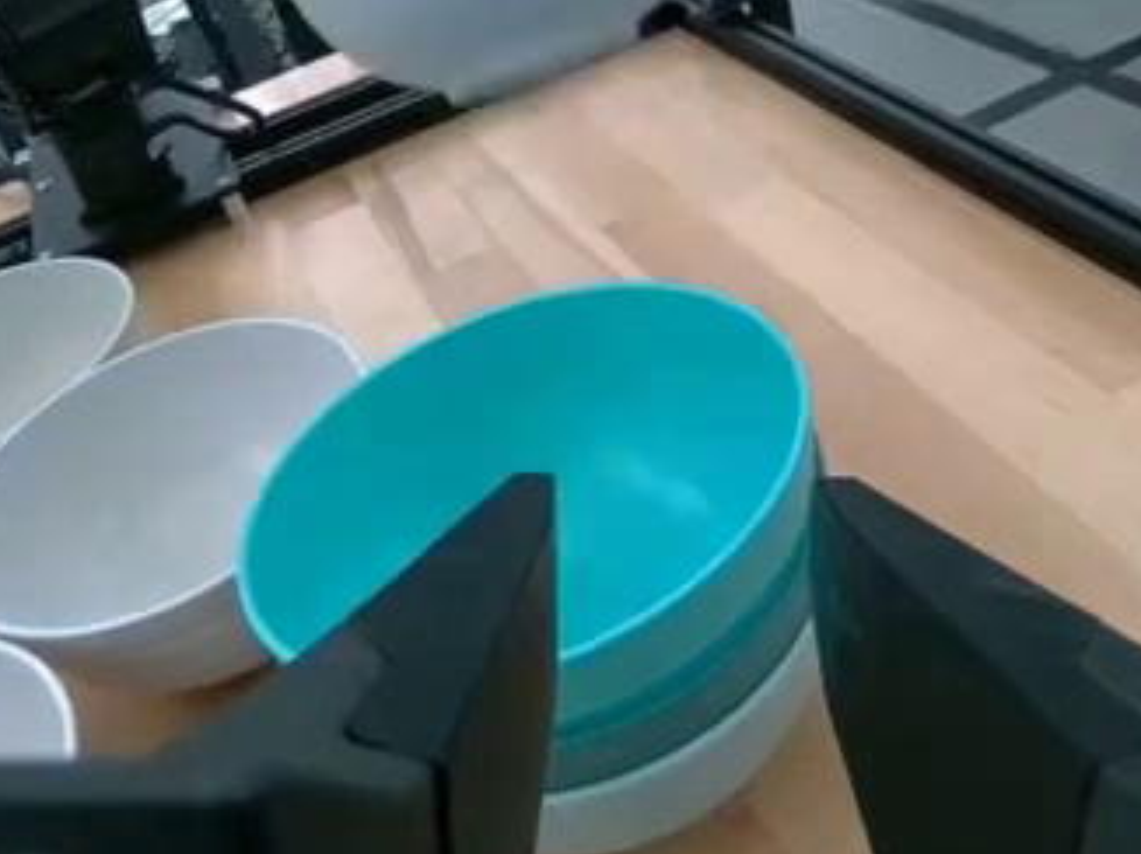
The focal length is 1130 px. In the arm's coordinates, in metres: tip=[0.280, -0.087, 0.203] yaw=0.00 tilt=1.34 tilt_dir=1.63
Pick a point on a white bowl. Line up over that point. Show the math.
White bowl: pixel (110, 498)
Where the gripper would land: below the image
Error right in the image ≈ -0.243 m
Error up in the image ≈ 0.242 m
Image right, in the arm's axes = (cos(yaw), sin(yaw)) = (cos(0.00), sin(0.00)) = (1.000, 0.000)
Image up, in the arm's axes = (-sin(yaw), cos(yaw)) = (0.000, 1.000)
Move = error right × image right + error up × image up = -0.243 × (1.000, 0.000) + 0.242 × (0.000, 1.000) = (-0.243, 0.242) m
Goal = tip + move = (0.280, -0.087) + (-0.243, 0.242) = (0.037, 0.155) m
Distance to move = √((-0.243)² + 0.242²) = 0.343 m
Lined up to begin with (within 0.02 m)? 0.343 ≥ 0.02, so no
